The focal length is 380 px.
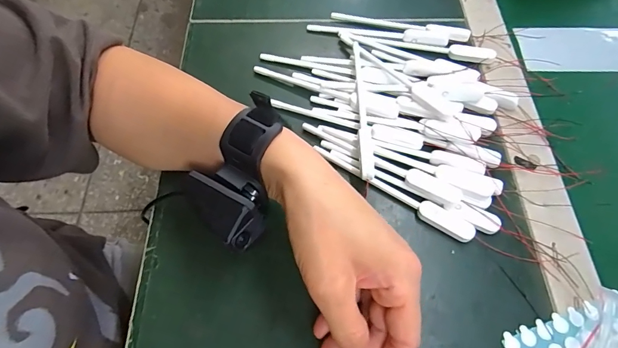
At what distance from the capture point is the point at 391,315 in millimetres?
224

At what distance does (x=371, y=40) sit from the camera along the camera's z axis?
1.250 ft

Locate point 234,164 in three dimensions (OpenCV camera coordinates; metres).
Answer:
(-0.050, -0.007, 0.259)

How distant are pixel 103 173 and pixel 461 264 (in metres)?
1.10

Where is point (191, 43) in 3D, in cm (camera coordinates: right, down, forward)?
(-12.2, -13.6, 39.6)

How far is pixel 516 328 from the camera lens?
0.889ft

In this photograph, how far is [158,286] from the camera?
0.29 m

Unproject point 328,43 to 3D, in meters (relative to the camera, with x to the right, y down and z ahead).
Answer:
(0.020, -0.135, 0.390)

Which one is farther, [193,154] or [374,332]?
[193,154]

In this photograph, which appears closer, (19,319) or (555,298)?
(19,319)

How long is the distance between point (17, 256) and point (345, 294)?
20.5 centimetres

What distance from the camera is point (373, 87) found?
34.6 centimetres

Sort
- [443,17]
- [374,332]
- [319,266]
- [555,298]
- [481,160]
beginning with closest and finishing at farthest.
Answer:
[319,266], [374,332], [555,298], [481,160], [443,17]

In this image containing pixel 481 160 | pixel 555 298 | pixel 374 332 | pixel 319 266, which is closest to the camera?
pixel 319 266

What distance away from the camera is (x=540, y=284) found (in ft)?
0.93

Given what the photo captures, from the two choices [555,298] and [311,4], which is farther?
[311,4]

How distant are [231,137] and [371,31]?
219 mm

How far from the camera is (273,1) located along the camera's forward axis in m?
0.42

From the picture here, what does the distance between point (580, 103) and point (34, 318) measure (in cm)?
46.3

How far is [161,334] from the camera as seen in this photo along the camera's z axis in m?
0.28

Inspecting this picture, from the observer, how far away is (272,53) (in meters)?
0.38

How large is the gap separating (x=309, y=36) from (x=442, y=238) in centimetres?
24.2

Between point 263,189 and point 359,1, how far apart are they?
0.886 feet
